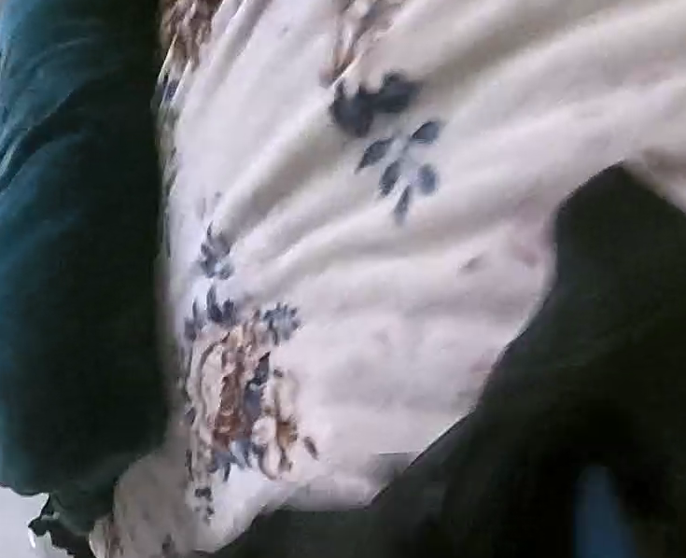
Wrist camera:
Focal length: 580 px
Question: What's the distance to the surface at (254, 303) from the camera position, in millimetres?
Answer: around 266 millimetres

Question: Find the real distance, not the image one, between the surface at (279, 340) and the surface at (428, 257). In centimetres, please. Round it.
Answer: around 9 centimetres

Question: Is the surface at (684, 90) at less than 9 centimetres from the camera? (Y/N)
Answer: N

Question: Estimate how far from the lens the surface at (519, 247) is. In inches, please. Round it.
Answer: around 6 inches

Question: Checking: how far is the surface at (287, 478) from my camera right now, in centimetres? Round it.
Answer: around 25 centimetres

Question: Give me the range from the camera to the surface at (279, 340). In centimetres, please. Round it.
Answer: around 25 centimetres

